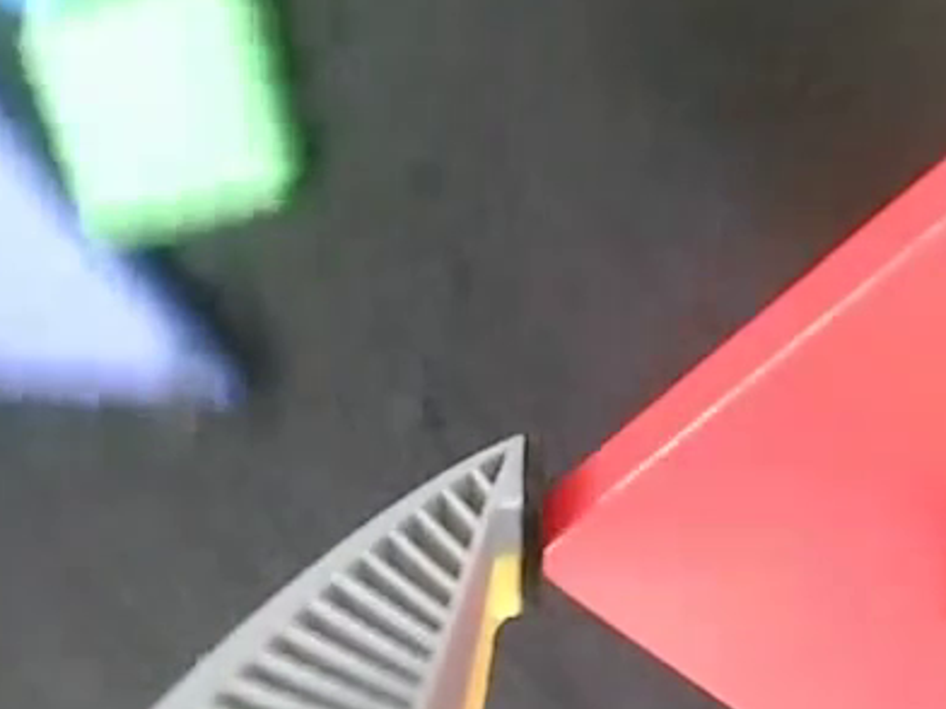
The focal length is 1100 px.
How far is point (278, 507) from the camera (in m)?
0.197
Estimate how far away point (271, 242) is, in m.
0.183
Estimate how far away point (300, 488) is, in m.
0.196
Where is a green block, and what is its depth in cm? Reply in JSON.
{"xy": [148, 61], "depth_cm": 16.6}
